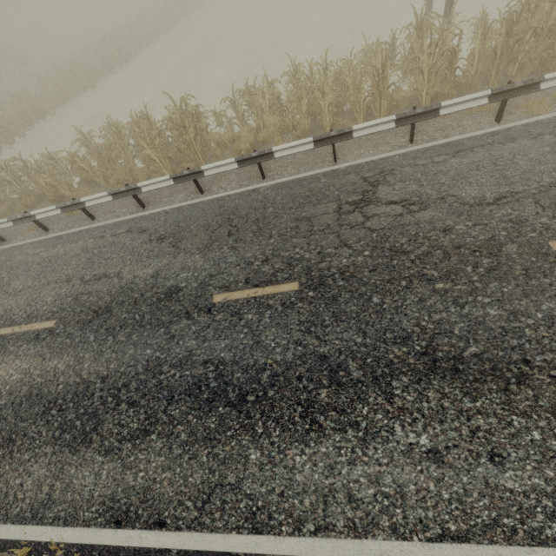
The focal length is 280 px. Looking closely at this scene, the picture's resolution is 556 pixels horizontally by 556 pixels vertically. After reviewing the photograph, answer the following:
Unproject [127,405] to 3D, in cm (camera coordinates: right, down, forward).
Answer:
(-264, 223, 487)

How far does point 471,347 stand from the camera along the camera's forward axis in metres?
3.92

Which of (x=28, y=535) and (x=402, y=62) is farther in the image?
(x=402, y=62)

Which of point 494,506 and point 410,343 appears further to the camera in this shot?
point 410,343

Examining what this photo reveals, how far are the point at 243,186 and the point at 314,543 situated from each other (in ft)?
25.2

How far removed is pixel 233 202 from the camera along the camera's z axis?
24.7 feet

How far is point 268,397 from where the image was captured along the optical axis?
430cm

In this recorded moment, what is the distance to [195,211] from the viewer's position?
306 inches

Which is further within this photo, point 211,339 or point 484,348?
point 211,339

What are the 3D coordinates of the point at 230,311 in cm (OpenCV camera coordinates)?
(-91, 65, 537)

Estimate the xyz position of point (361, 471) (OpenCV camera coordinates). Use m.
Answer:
(1.06, 2.44, 3.51)

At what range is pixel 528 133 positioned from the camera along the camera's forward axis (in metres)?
6.07

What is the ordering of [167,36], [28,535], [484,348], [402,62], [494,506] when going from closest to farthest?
[494,506] < [484,348] < [28,535] < [402,62] < [167,36]

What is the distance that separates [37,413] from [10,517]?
1543 millimetres

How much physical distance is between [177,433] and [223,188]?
6527 millimetres

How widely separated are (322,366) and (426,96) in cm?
795

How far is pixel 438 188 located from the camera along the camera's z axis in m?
5.78

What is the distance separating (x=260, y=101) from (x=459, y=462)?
10594 mm

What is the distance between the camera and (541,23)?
6.84 meters

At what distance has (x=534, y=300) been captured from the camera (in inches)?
159

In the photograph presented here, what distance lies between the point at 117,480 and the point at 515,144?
9.75 meters

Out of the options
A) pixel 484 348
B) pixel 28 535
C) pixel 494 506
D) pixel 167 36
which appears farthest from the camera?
pixel 167 36

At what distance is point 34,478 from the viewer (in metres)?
4.61
